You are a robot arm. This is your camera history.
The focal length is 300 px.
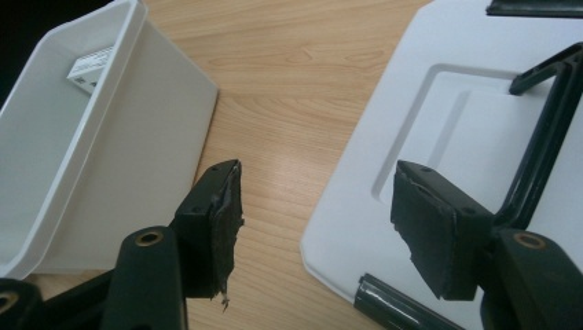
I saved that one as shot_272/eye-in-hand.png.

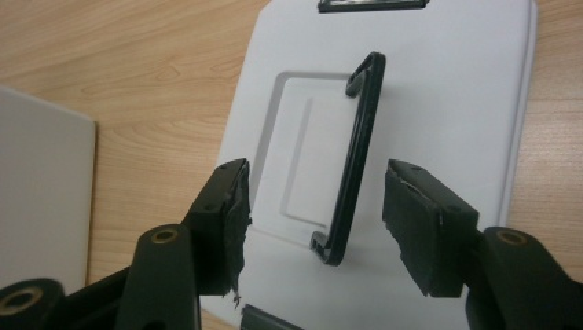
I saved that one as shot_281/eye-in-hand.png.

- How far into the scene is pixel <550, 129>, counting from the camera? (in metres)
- about 0.164 m
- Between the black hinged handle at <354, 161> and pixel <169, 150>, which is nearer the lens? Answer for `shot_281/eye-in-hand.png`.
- the black hinged handle at <354, 161>
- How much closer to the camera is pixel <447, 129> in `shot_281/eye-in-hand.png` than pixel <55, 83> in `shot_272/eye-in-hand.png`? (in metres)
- 0.165 m
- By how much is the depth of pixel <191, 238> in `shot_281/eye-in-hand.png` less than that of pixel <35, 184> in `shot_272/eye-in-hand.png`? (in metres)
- 0.242 m
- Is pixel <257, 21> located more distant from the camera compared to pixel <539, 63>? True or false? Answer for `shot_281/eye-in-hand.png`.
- true
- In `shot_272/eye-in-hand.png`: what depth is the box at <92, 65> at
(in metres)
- about 0.323 m
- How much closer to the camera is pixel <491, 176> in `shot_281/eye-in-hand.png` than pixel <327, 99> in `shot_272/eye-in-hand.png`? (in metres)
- 0.119 m
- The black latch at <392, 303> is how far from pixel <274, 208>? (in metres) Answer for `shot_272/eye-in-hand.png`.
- about 0.125 m
